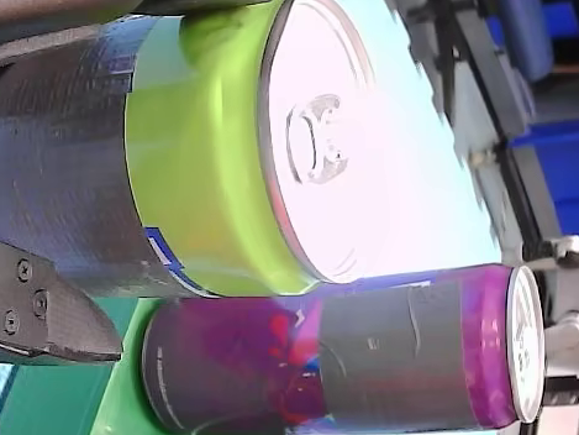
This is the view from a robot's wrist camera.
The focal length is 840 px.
closest to lens, pixel [494, 226] or pixel [25, 396]: pixel [25, 396]
closest to lens, pixel [491, 210] or pixel [280, 45]: pixel [280, 45]
closest to lens, pixel [184, 431] or pixel [517, 231]: pixel [184, 431]
camera range to pixel [35, 335]: 0.119 m
pixel [280, 45] to pixel [35, 335] dist: 0.062 m
